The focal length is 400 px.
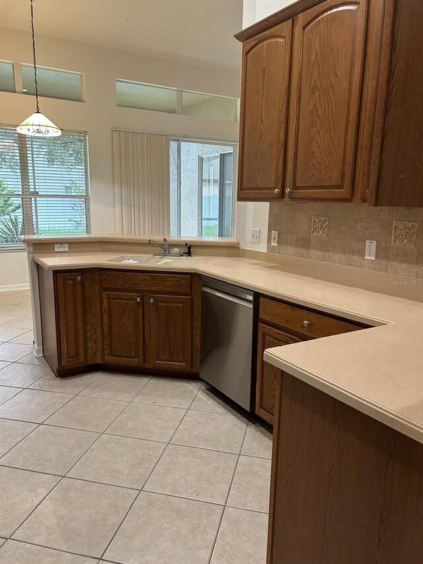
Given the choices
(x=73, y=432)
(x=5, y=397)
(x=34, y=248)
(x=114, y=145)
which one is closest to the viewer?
(x=73, y=432)

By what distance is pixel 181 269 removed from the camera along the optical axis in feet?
9.28

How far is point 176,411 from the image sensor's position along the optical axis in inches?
104

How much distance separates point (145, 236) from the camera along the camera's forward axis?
12.2 feet

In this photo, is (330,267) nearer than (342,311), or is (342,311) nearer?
(342,311)

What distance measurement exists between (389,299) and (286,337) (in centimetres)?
55

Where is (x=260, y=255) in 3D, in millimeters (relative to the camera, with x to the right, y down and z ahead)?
(378, -206, 3143)

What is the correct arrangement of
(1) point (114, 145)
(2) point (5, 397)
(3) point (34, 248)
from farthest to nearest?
(1) point (114, 145) > (3) point (34, 248) > (2) point (5, 397)

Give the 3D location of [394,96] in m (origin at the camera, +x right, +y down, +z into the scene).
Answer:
(0.73, -0.74, 1.62)

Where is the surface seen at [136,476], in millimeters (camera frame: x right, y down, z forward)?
(-374, 969, 2012)

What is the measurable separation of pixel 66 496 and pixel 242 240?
2.21 meters

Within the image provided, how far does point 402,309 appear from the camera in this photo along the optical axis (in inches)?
72.7

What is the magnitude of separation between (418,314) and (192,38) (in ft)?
17.1

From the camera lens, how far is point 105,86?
5.93 metres

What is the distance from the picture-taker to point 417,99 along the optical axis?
1587 mm

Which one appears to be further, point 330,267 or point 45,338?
point 45,338

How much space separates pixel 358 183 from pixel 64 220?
5.05 m

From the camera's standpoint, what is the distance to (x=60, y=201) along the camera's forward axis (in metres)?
6.01

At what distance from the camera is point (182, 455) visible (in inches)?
85.9

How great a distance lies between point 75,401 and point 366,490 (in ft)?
7.19

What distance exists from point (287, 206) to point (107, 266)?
4.48 ft

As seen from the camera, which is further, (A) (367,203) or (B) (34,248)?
(B) (34,248)

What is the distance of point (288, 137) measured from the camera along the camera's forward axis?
237 cm
